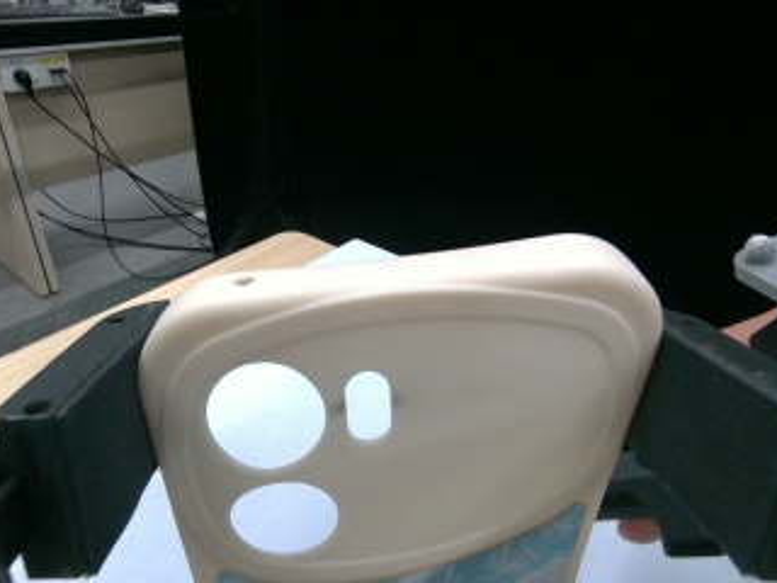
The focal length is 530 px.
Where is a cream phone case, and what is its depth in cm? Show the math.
Position in the image: (336, 428)
Endpoints: (146, 409), (632, 409)
Size in the image = 632 - 146 = 486 px
True size: about 8.0 cm
Distance = focal length * true size / size in the image = 530 * 8.0 / 486 = 8.7 cm
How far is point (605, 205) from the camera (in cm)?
89.8
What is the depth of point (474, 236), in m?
1.11
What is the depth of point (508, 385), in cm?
8.4
